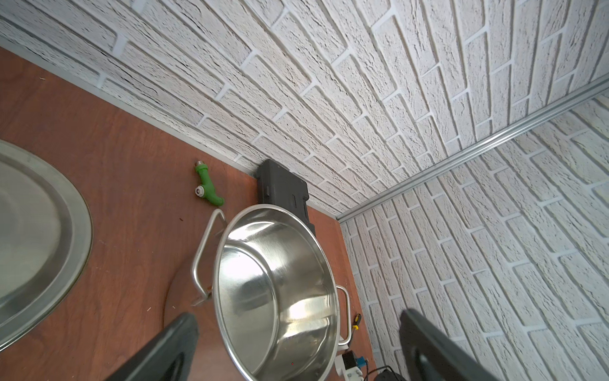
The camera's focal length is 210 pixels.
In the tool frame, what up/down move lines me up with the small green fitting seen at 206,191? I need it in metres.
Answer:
Down: 0.112 m
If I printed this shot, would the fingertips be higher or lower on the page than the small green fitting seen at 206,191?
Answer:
Lower
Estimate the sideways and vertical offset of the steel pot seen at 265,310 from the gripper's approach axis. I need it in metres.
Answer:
Left: 0.077 m and down: 0.334 m
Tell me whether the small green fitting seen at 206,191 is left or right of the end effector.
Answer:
Left
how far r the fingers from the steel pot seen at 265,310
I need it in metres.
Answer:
Approx. 0.424 m
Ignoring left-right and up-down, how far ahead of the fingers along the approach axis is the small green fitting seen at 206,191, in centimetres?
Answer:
Approx. 35.3 cm
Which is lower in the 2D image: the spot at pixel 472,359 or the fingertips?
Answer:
The spot at pixel 472,359
